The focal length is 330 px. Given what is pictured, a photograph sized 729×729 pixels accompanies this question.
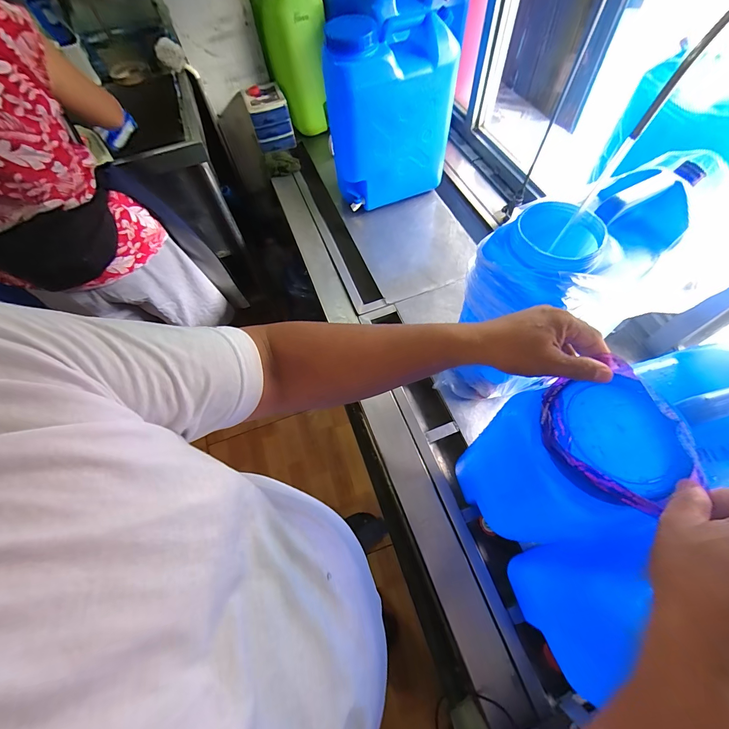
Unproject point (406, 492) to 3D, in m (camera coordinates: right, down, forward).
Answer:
(0.151, 0.454, 1.192)

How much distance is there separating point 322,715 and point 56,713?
17.0cm

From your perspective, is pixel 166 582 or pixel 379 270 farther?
pixel 379 270

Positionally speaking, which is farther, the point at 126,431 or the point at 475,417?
the point at 475,417

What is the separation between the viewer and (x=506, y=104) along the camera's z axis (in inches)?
49.90

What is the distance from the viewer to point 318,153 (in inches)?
45.78

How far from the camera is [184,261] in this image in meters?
0.986

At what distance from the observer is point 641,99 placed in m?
0.753

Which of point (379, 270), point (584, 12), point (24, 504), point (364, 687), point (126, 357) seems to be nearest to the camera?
point (24, 504)

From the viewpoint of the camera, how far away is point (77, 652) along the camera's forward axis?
0.460 ft

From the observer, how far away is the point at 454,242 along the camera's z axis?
39.14 inches

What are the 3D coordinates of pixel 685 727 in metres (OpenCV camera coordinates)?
(0.165, 0.186, 0.172)

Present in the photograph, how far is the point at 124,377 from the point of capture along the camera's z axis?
0.723ft

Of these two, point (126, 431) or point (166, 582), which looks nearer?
point (166, 582)

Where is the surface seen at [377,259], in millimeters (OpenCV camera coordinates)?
(38, -297, 947)

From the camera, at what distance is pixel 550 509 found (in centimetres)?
35.8

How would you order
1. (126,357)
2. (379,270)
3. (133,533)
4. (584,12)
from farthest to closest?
1. (584,12)
2. (379,270)
3. (126,357)
4. (133,533)

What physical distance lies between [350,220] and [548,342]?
34.89 inches

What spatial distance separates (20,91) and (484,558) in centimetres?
121.8

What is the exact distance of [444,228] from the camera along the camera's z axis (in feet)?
3.376

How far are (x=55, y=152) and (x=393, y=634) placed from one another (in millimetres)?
1522

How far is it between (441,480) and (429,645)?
2.212 ft

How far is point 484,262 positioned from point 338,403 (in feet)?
1.038
